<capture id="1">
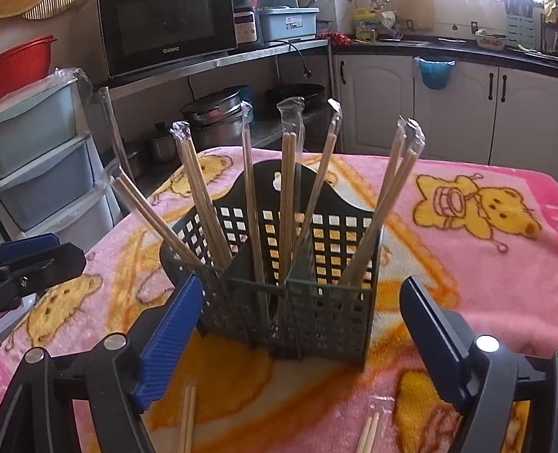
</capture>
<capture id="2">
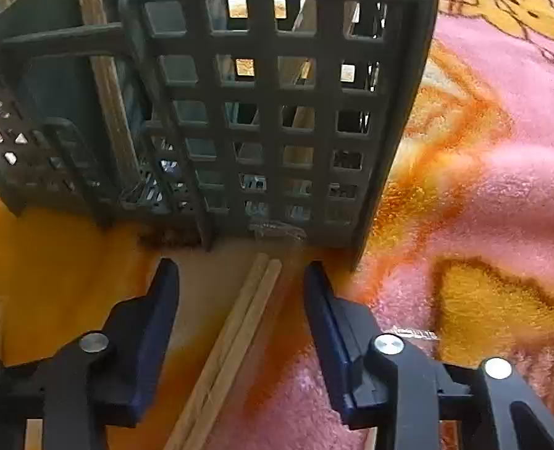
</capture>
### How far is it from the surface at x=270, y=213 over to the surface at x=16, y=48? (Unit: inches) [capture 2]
I'd say 3.8 inches.

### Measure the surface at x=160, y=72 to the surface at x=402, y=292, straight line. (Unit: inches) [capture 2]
My estimate is 4.4 inches.

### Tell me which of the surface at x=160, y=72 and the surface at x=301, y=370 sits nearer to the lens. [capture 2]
The surface at x=160, y=72.

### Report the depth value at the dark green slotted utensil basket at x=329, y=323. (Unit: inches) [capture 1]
9.0 inches.

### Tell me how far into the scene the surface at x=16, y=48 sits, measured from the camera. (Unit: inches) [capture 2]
3.0 inches.

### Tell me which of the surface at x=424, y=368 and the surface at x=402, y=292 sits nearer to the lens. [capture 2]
Should be the surface at x=424, y=368.

